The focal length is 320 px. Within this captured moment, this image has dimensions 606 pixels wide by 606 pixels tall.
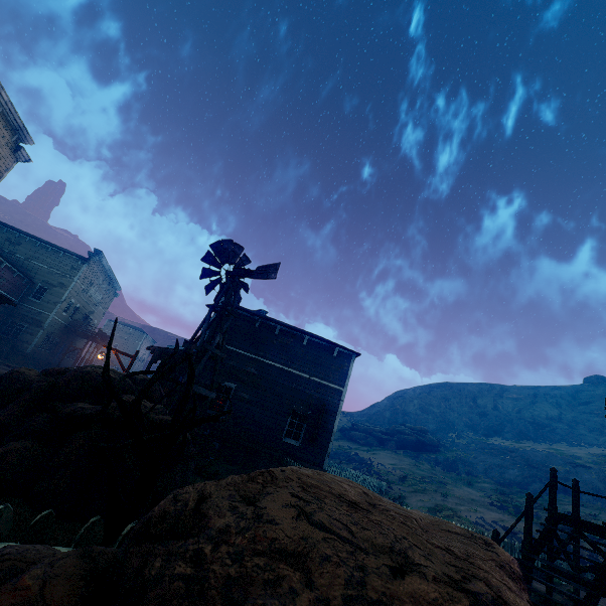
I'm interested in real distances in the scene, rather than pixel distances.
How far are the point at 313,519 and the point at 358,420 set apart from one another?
70567 mm

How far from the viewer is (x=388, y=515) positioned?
1.27 m

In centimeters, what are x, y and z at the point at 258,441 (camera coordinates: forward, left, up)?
(1552, 219, -673)

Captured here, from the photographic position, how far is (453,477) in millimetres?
40064

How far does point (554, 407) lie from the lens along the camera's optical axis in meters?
60.6

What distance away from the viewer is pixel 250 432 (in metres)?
15.6

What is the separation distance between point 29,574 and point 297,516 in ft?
2.64

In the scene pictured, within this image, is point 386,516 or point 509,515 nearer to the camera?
point 386,516

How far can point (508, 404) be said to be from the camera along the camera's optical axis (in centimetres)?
6473

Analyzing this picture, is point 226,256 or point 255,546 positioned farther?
point 226,256

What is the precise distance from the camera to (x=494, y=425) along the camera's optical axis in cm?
6049

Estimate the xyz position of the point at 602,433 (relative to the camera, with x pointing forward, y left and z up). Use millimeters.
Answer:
(53079, -48345, -21147)

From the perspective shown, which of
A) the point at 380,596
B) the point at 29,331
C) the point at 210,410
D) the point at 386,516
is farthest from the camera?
the point at 29,331

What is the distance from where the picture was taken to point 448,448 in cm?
5103

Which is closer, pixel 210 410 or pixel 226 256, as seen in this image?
pixel 226 256

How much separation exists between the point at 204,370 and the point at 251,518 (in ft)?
53.0

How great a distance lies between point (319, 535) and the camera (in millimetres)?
957

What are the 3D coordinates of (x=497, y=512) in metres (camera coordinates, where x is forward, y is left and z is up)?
(28.63, -17.10, -18.51)

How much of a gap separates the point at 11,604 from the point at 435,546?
1280 millimetres

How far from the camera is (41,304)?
2982 cm

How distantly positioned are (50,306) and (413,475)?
41.7m

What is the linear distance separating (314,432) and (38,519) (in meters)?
15.4

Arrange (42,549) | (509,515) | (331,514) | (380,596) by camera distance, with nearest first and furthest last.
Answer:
(380,596)
(331,514)
(42,549)
(509,515)
